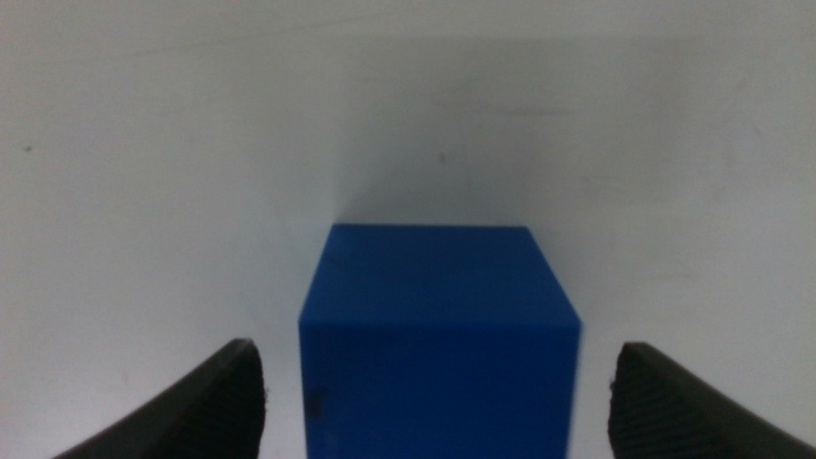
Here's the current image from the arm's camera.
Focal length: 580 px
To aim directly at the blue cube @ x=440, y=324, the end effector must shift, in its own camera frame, up.
